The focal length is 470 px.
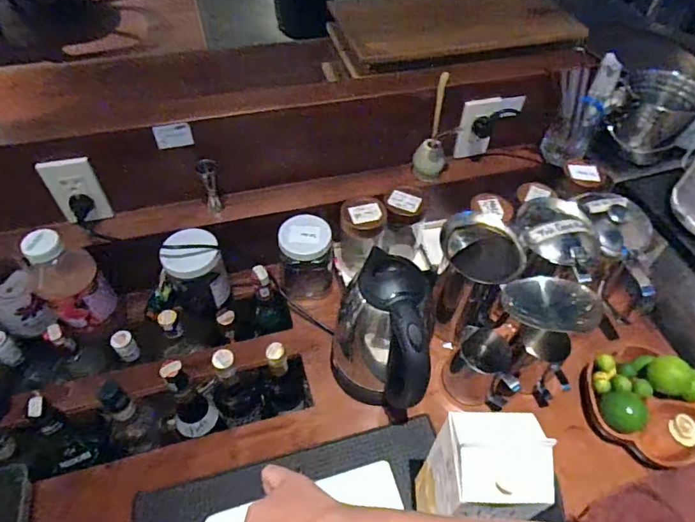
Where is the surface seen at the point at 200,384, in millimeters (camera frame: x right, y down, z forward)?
(-244, 205, 782)

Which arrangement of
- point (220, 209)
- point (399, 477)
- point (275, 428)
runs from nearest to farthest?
point (399, 477) < point (275, 428) < point (220, 209)

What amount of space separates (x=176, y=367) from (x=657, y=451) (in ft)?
2.362

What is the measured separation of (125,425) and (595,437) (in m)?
0.732

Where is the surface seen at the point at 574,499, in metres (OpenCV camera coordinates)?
(0.320, 0.336, 0.653)

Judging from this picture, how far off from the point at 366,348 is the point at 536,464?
28.8cm

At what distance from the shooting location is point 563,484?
2.187 feet

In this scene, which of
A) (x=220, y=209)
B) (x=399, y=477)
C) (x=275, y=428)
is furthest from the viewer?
(x=220, y=209)

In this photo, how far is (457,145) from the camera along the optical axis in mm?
872

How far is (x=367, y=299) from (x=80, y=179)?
1.556 ft

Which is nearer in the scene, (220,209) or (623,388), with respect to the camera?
(623,388)

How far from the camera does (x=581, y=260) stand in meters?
0.675

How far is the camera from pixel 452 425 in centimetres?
45.9

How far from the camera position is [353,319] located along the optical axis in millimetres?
658

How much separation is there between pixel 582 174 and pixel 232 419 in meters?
0.754

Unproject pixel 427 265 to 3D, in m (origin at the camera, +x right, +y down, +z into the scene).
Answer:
(0.152, 0.008, 0.878)

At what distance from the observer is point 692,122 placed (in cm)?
79.9

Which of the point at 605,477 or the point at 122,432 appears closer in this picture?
the point at 605,477

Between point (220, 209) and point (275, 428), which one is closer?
point (275, 428)

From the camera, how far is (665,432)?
0.699 metres

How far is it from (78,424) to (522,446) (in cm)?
61.3

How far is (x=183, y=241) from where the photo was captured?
2.445 feet

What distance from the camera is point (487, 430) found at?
17.65 inches
